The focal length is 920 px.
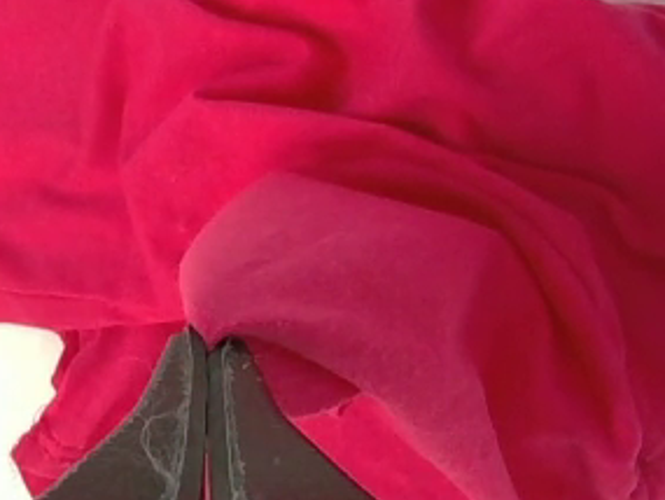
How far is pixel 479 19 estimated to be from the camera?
0.849 ft

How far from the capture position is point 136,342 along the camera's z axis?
34.8 cm

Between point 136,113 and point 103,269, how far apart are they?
0.210 ft

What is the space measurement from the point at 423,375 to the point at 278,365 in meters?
0.050

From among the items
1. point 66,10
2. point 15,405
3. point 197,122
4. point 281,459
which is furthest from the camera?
point 15,405

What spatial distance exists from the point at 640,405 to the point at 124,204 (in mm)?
193

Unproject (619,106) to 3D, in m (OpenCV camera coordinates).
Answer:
(0.073, -0.037, 0.245)

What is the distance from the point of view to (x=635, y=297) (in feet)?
0.809

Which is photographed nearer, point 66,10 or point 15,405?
point 66,10

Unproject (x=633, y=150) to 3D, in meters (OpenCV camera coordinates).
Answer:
(0.077, -0.026, 0.245)

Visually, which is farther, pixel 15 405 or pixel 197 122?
pixel 15 405

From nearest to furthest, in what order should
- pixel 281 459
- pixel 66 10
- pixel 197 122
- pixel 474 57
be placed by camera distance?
pixel 281 459 < pixel 474 57 < pixel 197 122 < pixel 66 10

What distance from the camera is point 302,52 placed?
288 mm

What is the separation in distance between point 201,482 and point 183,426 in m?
0.014

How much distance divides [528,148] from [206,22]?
0.375 ft

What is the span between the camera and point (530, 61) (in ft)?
0.829

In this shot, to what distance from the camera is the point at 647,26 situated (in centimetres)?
24.2

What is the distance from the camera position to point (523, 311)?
0.769 ft

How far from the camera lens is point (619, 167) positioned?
0.812 ft

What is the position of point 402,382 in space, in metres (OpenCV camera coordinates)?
(0.014, 0.027, 0.194)

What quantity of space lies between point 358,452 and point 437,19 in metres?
0.136

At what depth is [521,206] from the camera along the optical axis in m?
0.247
